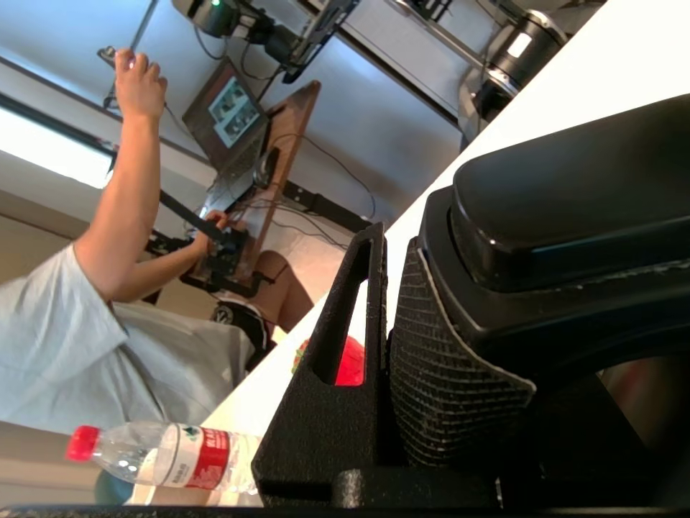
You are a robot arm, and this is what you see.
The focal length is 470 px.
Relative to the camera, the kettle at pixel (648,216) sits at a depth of 5.2 centimeters.
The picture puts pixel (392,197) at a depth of 198.1 centimeters.
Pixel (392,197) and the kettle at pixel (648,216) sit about 195.3 centimeters from each other.
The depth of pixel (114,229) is 83.3 centimeters.
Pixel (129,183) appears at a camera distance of 82.4 centimeters.
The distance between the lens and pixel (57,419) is 92.8 centimeters.
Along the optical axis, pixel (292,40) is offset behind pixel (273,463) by 116.6 centimeters.
